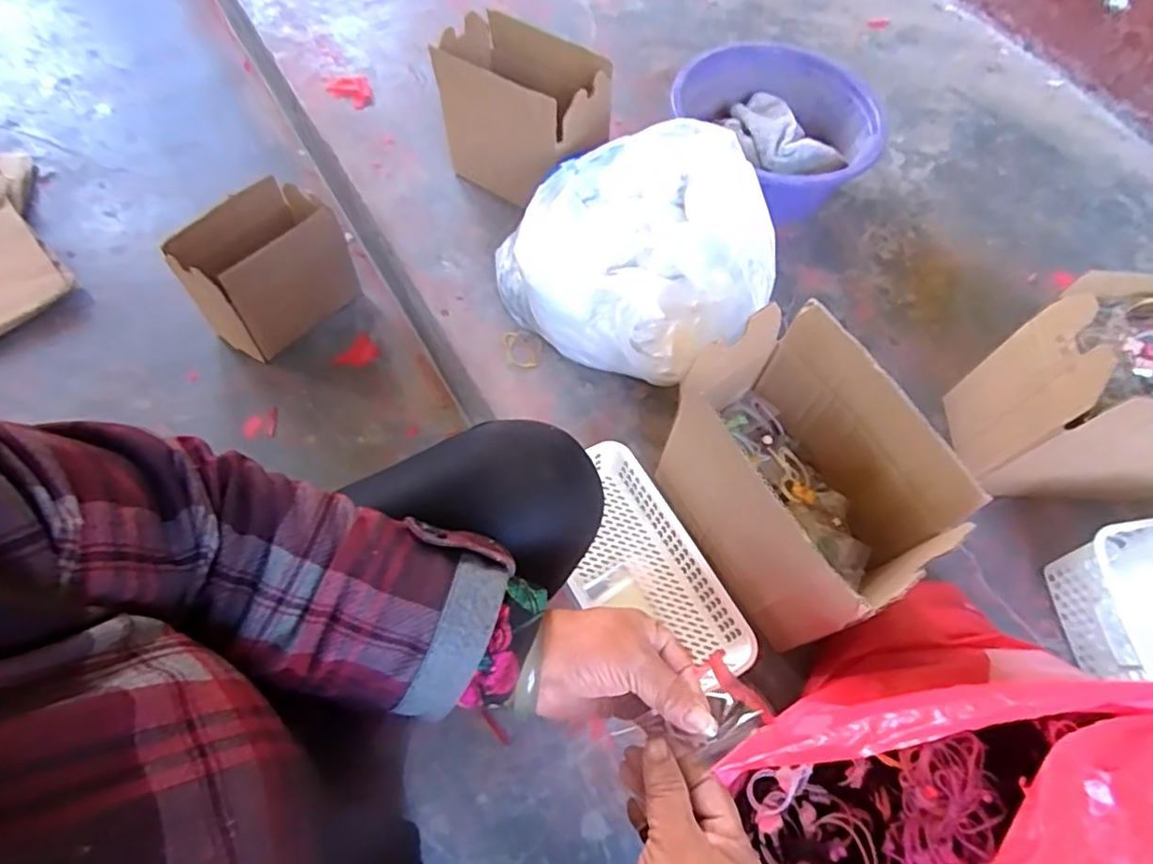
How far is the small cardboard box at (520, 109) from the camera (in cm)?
82.0
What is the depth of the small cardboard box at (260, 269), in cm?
91.2
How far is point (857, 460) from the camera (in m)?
0.508
